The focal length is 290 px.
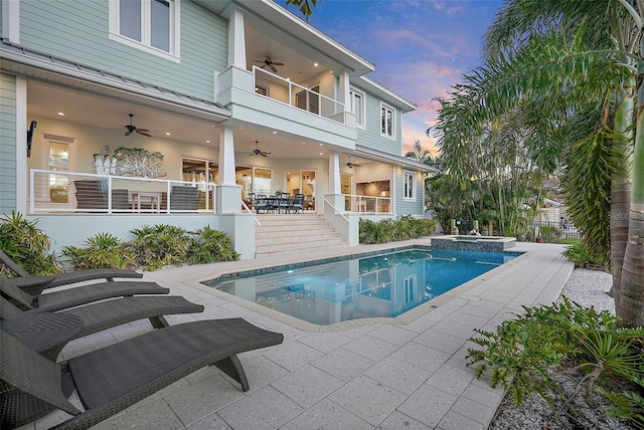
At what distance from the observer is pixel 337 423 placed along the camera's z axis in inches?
78.2

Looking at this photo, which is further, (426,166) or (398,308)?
(426,166)

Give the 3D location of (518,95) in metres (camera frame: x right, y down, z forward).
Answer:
(2.22, -1.34, 3.27)

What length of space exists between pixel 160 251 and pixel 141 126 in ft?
16.4

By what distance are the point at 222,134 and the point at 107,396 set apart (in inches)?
350

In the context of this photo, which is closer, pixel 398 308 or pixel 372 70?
pixel 398 308

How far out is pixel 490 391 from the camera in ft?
7.70

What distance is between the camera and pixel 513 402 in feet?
7.39

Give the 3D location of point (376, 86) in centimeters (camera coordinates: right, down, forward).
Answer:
(282, -661, 1493)

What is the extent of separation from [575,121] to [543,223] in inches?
630

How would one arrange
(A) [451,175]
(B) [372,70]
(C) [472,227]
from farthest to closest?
(C) [472,227]
(B) [372,70]
(A) [451,175]

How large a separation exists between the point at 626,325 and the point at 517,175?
585 inches

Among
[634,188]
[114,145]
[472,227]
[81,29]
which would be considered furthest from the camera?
[472,227]

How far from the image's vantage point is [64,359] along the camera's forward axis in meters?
2.81

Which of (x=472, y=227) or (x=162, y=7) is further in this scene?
(x=472, y=227)

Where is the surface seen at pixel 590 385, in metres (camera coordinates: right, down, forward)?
(2.13, 1.35, 2.30)

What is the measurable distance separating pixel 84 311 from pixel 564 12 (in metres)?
6.18

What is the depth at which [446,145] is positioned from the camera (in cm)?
398

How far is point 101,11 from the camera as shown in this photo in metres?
7.52

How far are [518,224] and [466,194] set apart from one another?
3.11 m

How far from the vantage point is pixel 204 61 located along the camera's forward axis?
931 centimetres

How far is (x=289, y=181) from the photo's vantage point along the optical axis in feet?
55.0

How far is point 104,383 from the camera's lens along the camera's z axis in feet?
5.70
